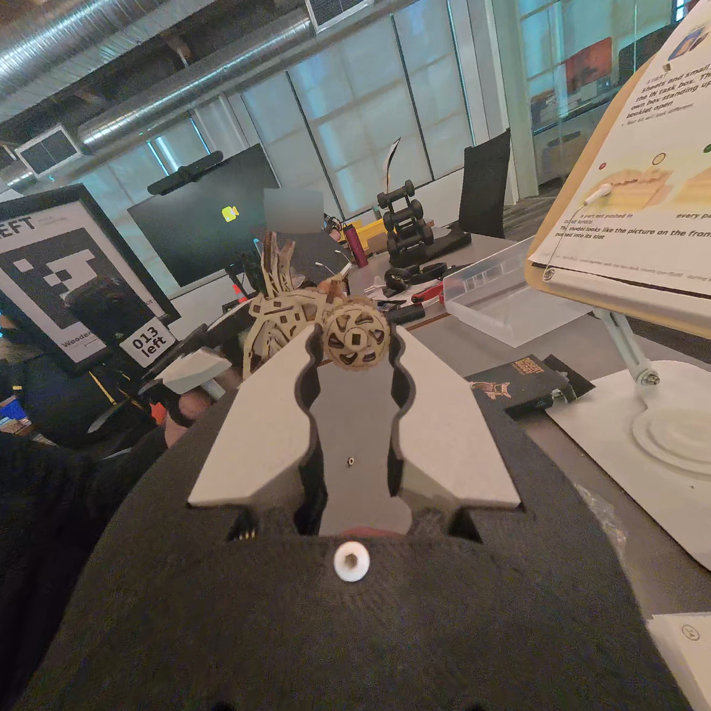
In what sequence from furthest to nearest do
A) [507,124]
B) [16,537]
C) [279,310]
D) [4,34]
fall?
[507,124] > [4,34] > [16,537] > [279,310]

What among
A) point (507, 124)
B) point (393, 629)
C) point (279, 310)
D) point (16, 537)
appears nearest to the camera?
point (393, 629)

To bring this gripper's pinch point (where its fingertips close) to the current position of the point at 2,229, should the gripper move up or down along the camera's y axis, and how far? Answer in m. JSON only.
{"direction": "up", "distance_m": 0.207}

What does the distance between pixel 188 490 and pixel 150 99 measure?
5.031 metres

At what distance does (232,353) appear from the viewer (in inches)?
10.42

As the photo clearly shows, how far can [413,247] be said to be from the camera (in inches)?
47.27

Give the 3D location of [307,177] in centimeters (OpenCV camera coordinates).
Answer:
(-74.3, -275.0, 461.9)

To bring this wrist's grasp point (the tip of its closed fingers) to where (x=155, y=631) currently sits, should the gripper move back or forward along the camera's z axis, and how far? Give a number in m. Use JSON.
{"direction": "back", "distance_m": 0.111}

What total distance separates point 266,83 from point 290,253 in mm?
5514

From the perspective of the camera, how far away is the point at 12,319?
1.776 feet

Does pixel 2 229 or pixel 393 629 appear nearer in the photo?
pixel 393 629

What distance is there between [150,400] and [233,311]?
0.092m

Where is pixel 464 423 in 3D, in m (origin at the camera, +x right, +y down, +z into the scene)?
(0.030, 0.018, 0.081)

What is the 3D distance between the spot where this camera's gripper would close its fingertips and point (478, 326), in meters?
0.506

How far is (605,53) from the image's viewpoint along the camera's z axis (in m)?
3.710

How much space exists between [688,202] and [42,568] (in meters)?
0.608

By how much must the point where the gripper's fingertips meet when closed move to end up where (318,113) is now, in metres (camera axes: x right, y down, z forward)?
(-0.536, -3.469, 4.136)

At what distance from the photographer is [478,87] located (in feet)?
13.730

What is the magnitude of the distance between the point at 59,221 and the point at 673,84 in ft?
2.957

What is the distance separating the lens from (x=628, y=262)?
0.241 m

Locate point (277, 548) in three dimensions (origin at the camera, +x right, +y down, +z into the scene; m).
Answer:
(-0.013, 0.033, 0.051)

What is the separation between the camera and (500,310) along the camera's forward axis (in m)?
0.633

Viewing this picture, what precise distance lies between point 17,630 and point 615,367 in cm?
65.5

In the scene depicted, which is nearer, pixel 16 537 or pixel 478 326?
pixel 16 537

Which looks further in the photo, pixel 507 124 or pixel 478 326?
pixel 507 124

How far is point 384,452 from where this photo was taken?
0.424 m

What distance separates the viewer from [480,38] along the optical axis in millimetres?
3856
